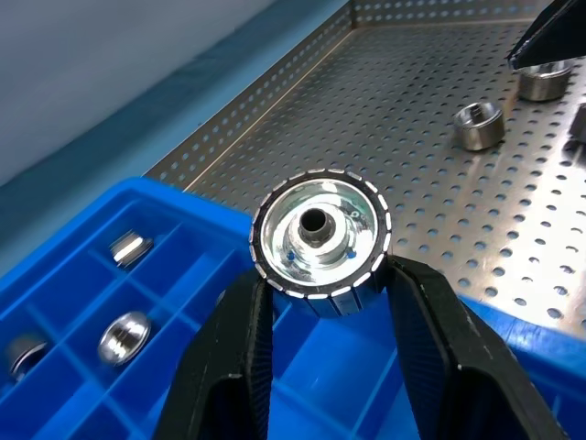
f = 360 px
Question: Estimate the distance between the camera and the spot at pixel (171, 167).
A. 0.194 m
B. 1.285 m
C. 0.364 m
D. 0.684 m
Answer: C

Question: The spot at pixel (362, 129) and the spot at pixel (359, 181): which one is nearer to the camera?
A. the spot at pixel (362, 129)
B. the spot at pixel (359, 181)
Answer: B

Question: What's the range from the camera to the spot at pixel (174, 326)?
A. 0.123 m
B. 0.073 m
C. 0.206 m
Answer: C

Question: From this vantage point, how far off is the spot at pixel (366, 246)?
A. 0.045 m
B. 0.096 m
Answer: B

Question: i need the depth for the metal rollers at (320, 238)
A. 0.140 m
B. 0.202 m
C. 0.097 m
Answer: C

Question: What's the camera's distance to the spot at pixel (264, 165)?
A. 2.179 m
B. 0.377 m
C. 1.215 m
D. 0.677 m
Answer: B

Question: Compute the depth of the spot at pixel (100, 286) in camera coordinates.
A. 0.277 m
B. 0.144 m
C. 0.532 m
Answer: A

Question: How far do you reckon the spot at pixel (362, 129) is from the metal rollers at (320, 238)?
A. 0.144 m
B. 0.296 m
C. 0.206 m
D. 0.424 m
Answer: B

